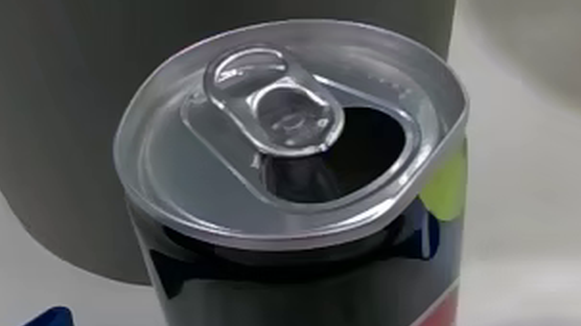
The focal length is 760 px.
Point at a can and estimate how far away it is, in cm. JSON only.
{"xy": [307, 300], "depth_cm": 10.1}
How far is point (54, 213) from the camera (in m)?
0.21
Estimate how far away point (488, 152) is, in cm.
26.1
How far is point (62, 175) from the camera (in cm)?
19.5
